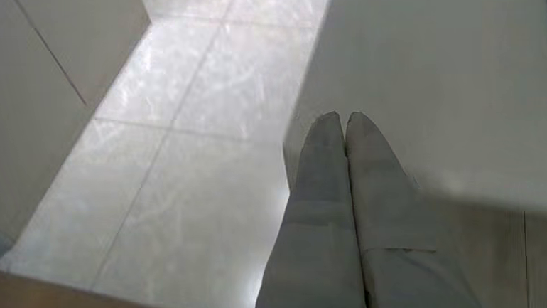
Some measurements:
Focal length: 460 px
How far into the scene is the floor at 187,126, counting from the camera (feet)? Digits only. 5.8
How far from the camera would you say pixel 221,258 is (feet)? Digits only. 4.7
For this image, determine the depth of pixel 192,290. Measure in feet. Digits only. 4.5
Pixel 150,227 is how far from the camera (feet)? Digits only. 5.0
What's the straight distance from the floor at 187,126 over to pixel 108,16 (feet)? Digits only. 1.8
